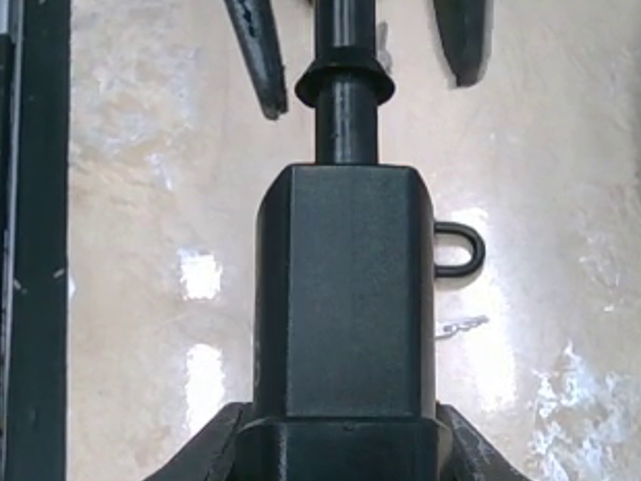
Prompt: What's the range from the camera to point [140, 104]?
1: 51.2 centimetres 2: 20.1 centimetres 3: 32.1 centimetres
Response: 1

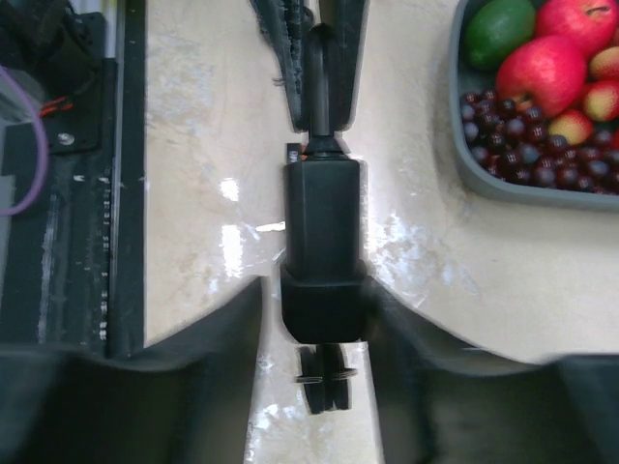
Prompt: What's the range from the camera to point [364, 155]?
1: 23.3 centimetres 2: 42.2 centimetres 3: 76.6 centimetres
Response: 2

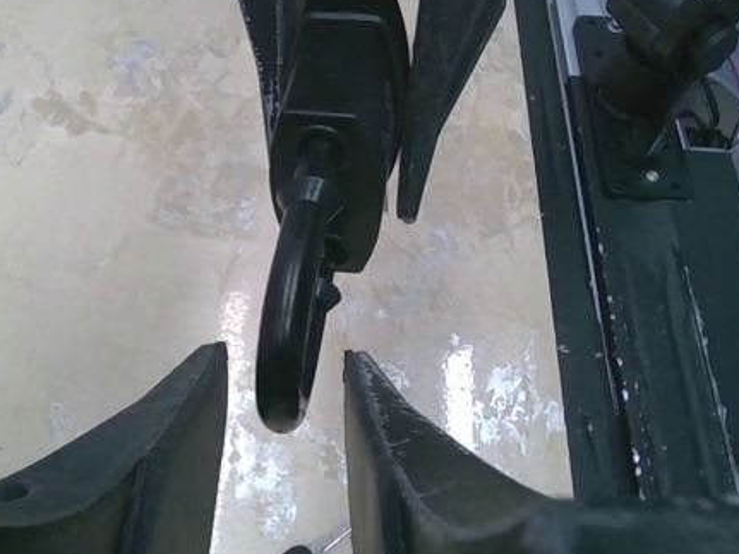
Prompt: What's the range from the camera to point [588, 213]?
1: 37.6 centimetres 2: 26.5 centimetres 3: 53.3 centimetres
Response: 3

